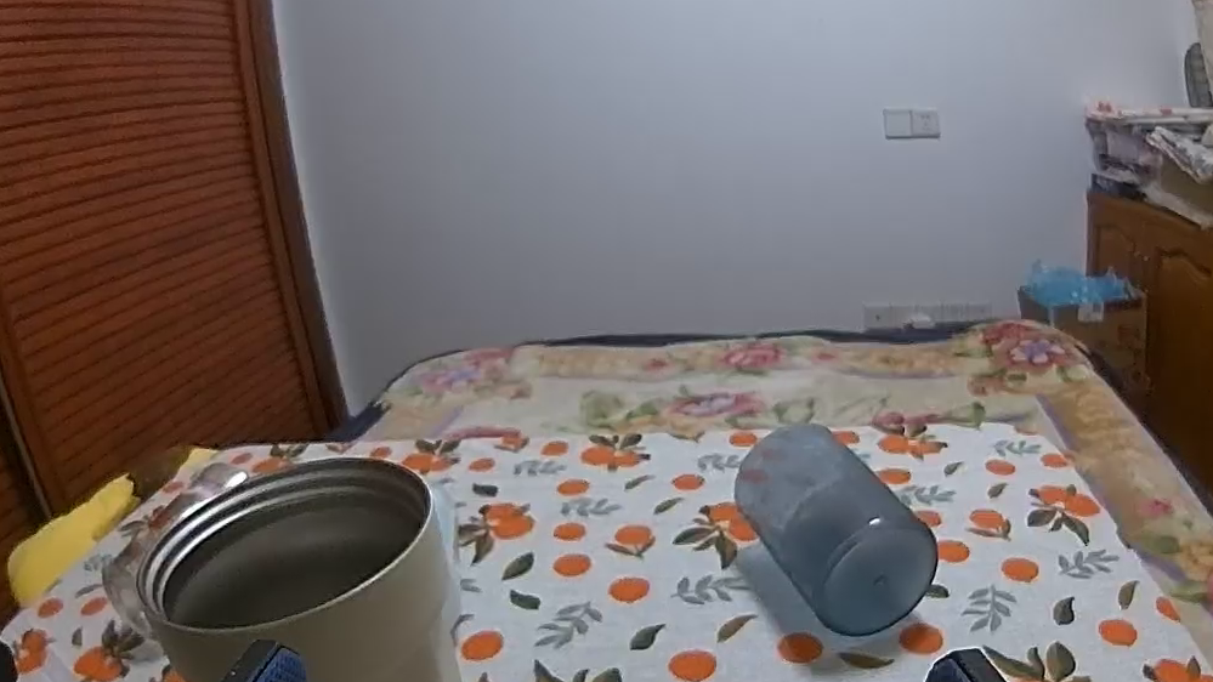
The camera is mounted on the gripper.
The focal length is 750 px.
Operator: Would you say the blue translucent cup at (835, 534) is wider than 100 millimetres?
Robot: no
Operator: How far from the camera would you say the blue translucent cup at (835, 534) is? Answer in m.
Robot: 0.303 metres
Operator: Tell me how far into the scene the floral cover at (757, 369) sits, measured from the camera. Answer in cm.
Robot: 138.3 centimetres
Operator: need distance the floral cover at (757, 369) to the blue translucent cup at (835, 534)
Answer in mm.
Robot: 1106 millimetres
